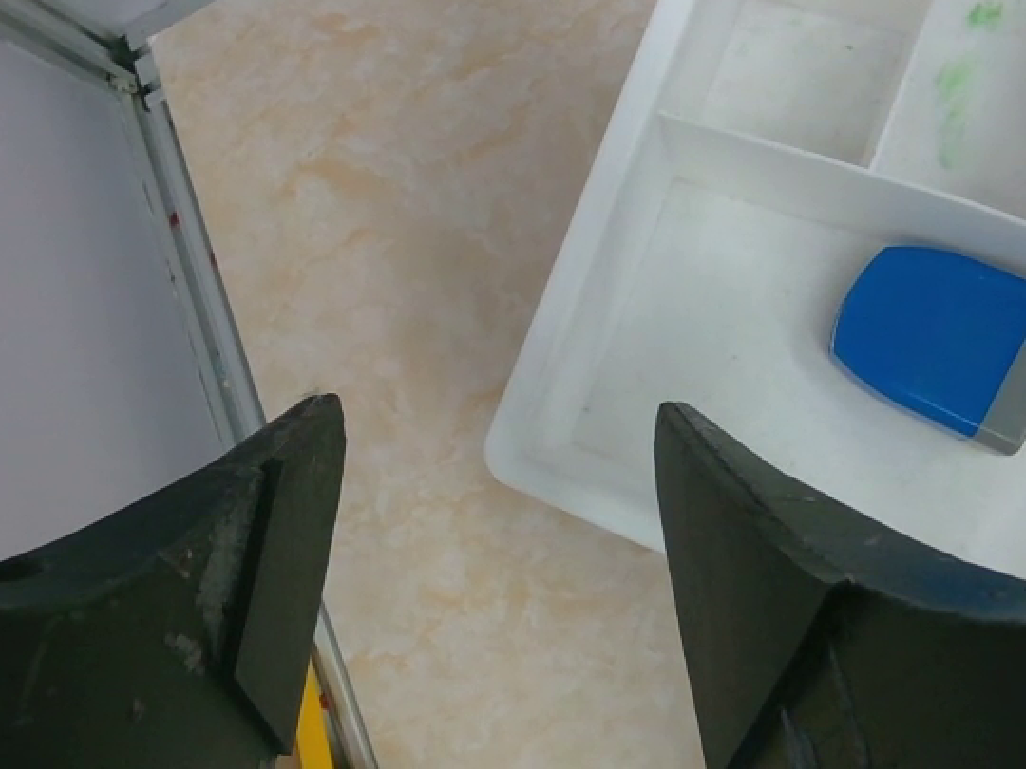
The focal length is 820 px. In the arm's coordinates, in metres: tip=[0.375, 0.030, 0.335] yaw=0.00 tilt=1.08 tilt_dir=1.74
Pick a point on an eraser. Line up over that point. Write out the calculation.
Eraser: pixel (956, 335)
Where the gripper would land: (594, 442)
Gap right in the picture ≈ 0.097 m
Gap up in the picture ≈ 0.026 m
Picture right, in the arm's axes = (cos(yaw), sin(yaw)) = (cos(0.00), sin(0.00)) = (1.000, 0.000)
Picture up, in the arm's axes = (-sin(yaw), cos(yaw)) = (0.000, 1.000)
Move = gap right * picture right + gap up * picture up = 0.097 * (1.000, 0.000) + 0.026 * (0.000, 1.000) = (0.097, 0.026) m
Target = tip + move = (0.375, 0.030) + (0.097, 0.026) = (0.472, 0.056) m
Distance to move = sqrt(0.097^2 + 0.026^2) = 0.100 m
Lined up already (within 0.02 m)? 0.100 >= 0.02, so no
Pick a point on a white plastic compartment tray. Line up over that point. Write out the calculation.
White plastic compartment tray: pixel (956, 65)
Where the gripper would land: (594, 442)
Gap right in the picture ≈ 0.108 m
Gap up in the picture ≈ 0.107 m
Picture right, in the arm's axes = (cos(yaw), sin(yaw)) = (cos(0.00), sin(0.00)) = (1.000, 0.000)
Picture up, in the arm's axes = (-sin(yaw), cos(yaw)) = (0.000, 1.000)
Move = gap right * picture right + gap up * picture up = 0.108 * (1.000, 0.000) + 0.107 * (0.000, 1.000) = (0.108, 0.107) m
Target = tip + move = (0.375, 0.030) + (0.108, 0.107) = (0.483, 0.137) m
Distance to move = sqrt(0.108^2 + 0.107^2) = 0.152 m
Lined up already (within 0.02 m)? 0.152 >= 0.02, so no
